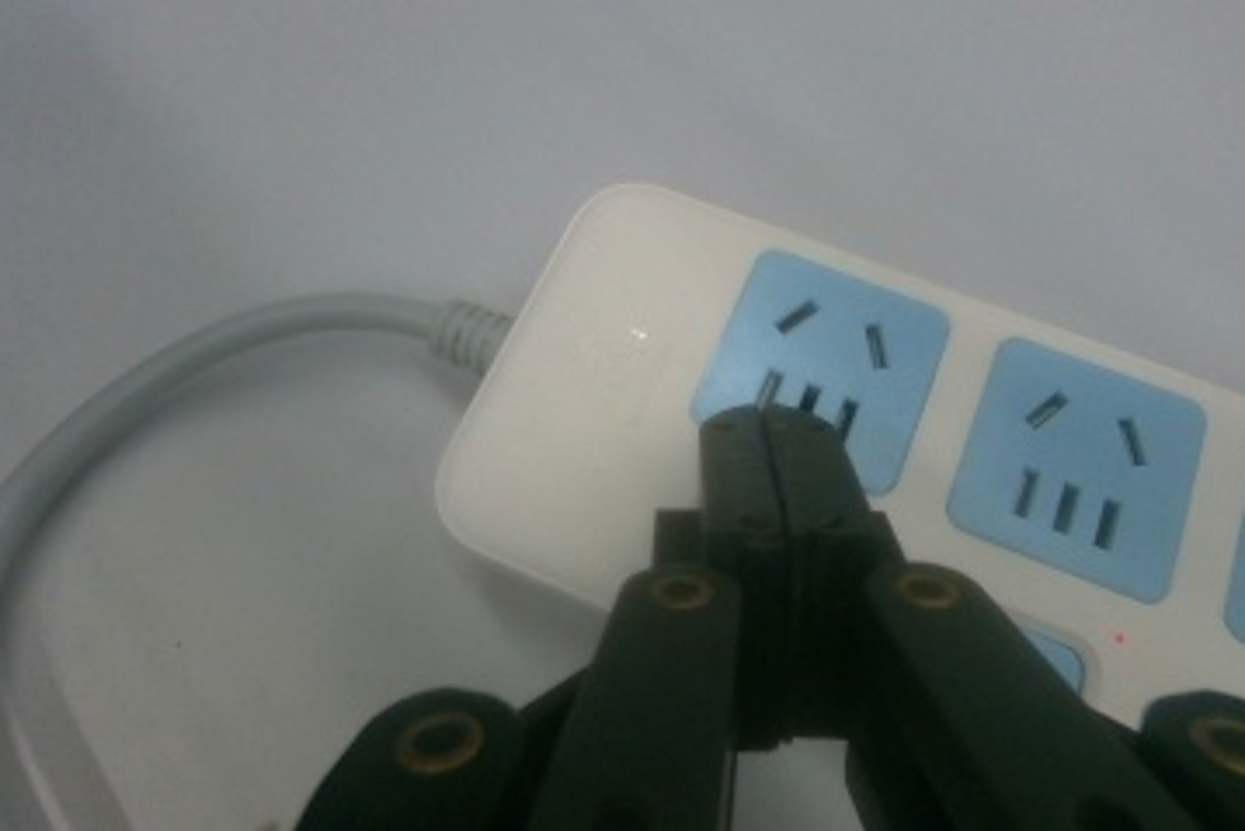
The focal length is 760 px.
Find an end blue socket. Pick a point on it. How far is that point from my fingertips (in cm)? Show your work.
Where the fingertips would meet: at (753, 461), depth: about 11.2 cm
End blue socket: at (829, 356), depth: about 12.3 cm
Ahead = object depth - fingertip depth = 12.3 - 11.2 = 1.1 cm
Right of the fingertips: about 1.3 cm
Down from the fingertips: about -1.6 cm
Straight-line distance = sqrt(ahead^2 + right^2 + down^2) = sqrt(1.1^2 + 1.3^2 + (-1.6)^2) = 2.3 cm
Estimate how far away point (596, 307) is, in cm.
12.7
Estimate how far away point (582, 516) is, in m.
0.116
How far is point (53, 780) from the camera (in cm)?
13.1
